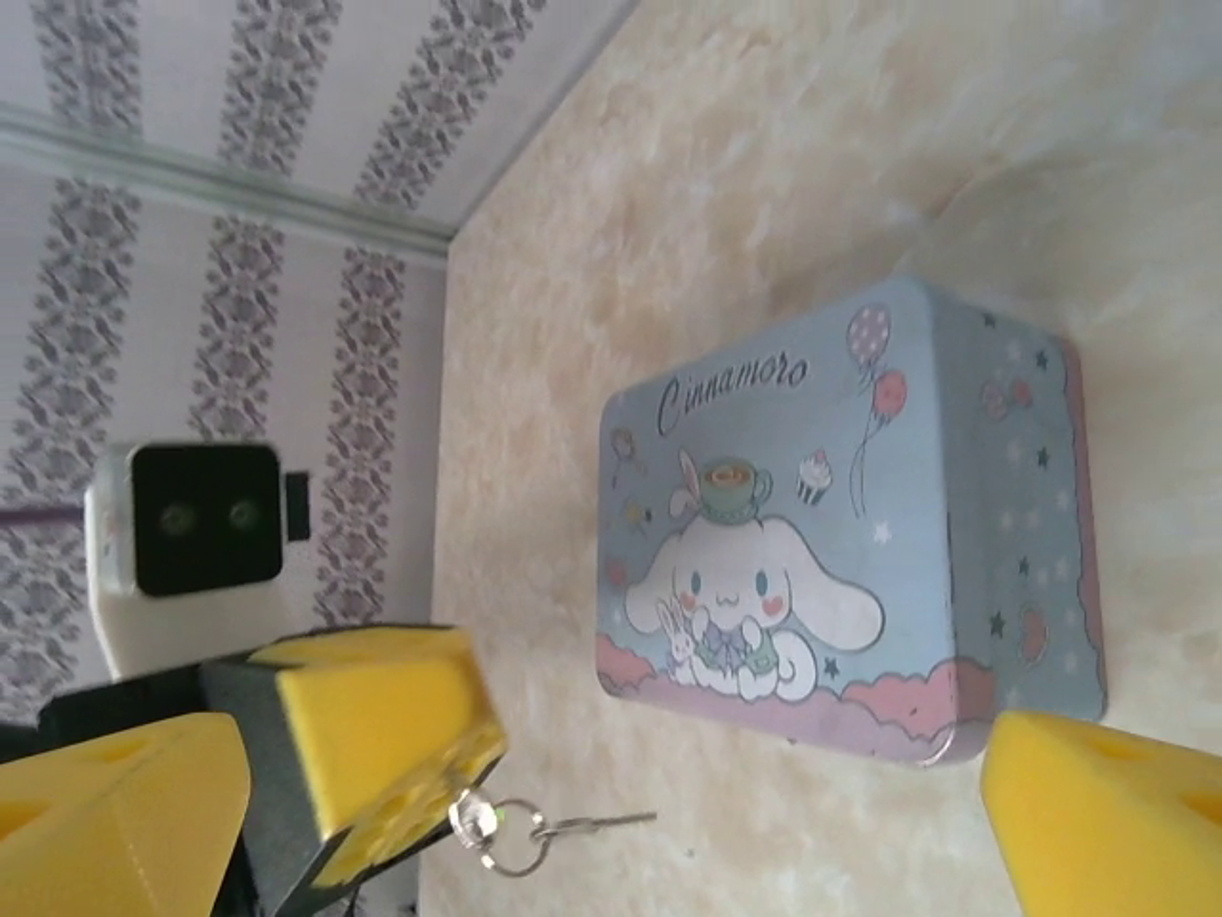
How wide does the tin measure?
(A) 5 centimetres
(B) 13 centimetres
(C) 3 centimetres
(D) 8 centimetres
B
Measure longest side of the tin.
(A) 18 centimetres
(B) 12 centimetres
A
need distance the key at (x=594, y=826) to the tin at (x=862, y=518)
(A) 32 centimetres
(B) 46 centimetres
A
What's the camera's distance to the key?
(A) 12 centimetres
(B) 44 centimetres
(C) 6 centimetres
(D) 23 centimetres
B
